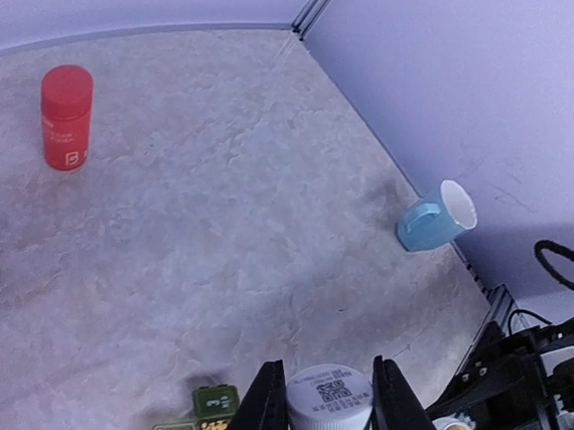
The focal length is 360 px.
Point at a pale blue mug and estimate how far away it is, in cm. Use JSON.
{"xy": [444, 215], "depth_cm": 47.1}
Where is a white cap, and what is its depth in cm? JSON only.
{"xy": [329, 396], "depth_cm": 8.4}
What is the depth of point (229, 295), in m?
0.36
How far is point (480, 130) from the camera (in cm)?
61.6
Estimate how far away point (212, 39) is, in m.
0.55
